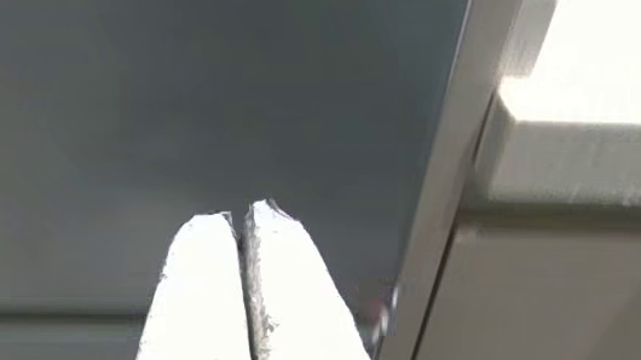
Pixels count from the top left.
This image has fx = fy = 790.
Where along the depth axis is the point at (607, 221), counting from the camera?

Looks like 0.394 meters.

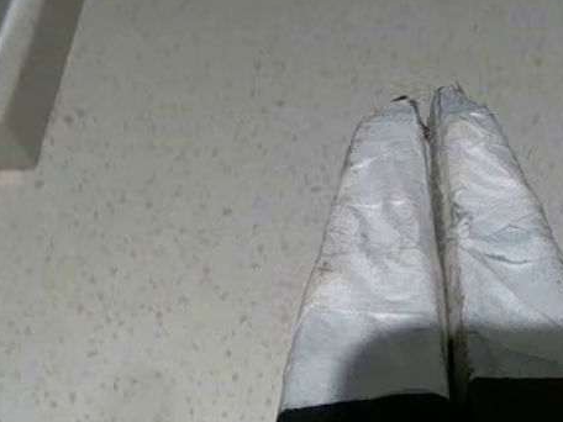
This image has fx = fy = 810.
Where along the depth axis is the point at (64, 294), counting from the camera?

Looks like 0.371 meters.

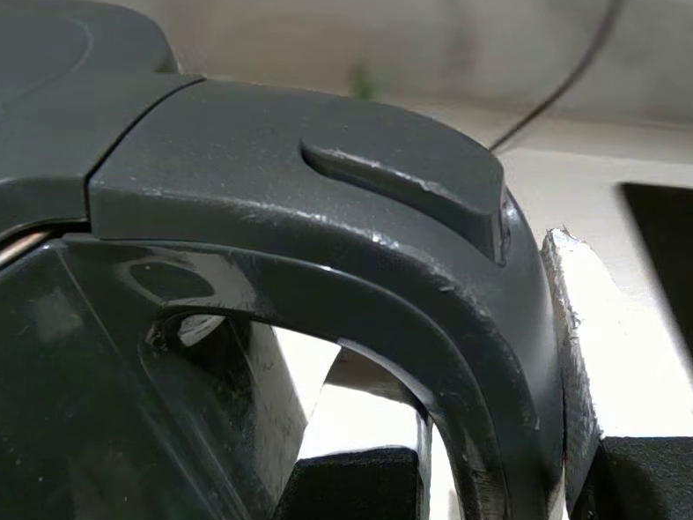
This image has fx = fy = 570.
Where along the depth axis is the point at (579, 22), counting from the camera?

Looks like 0.566 meters.

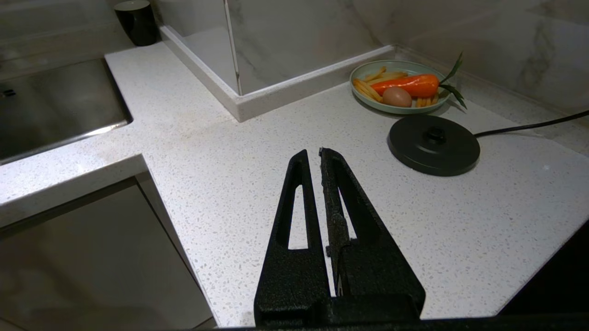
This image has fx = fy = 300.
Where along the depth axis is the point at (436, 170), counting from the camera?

Looks like 0.431 meters.

